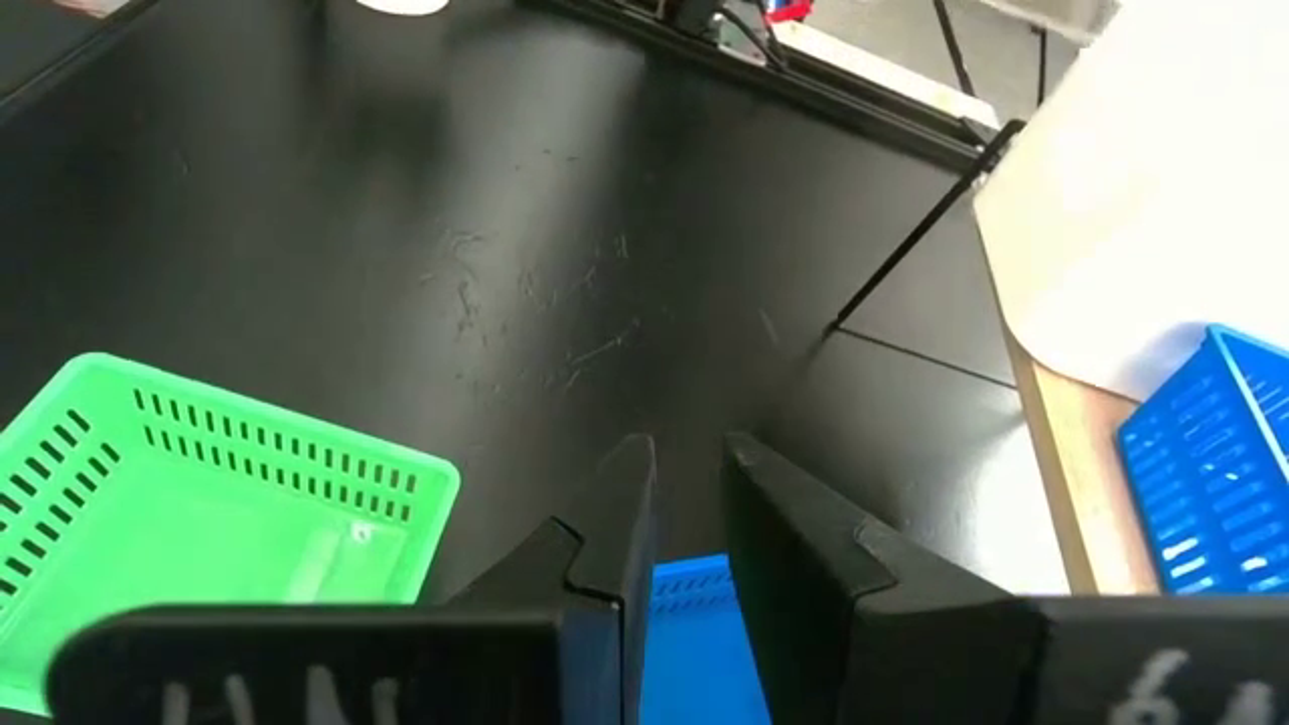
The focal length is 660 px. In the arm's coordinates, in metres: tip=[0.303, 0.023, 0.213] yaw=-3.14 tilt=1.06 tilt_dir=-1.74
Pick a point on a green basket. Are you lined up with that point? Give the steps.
Green basket: pixel (190, 494)
Spot straight below the gripper: (512, 721)
Offset right in the image ≈ -0.150 m
Offset up in the image ≈ 0.075 m
Image right, in the arm's axes = (cos(yaw), sin(yaw)) = (cos(-3.14), sin(-3.14)) = (-1.000, -0.002)
Image up, in the arm's axes = (-sin(yaw), cos(yaw)) = (0.002, -1.000)
Move = offset right × image right + offset up × image up = -0.150 × (-1.000, -0.002) + 0.075 × (0.002, -1.000) = (0.150, -0.075) m
Target = tip + move = (0.303, 0.023) + (0.150, -0.075) = (0.453, -0.052) m
Length of the move = √(0.150² + (-0.075)²) = 0.168 m
Lined up (within 0.02 m)? 0.168 ≥ 0.02, so no
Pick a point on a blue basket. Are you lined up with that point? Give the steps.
Blue basket: pixel (1201, 440)
Spot straight below the gripper: (512, 721)
Offset right in the image ≈ 0.213 m
Offset up in the image ≈ 0.072 m
Image right, in the arm's axes = (cos(yaw), sin(yaw)) = (cos(-3.14), sin(-3.14)) = (-1.000, -0.002)
Image up, in the arm's axes = (-sin(yaw), cos(yaw)) = (0.002, -1.000)
Move = offset right × image right + offset up × image up = 0.213 × (-1.000, -0.002) + 0.072 × (0.002, -1.000) = (-0.213, -0.072) m
Target = tip + move = (0.303, 0.023) + (-0.213, -0.072) = (0.090, -0.049) m
Length of the move = √((-0.213)² + (-0.072)²) = 0.225 m
Lined up (within 0.02 m)? 0.225 ≥ 0.02, so no
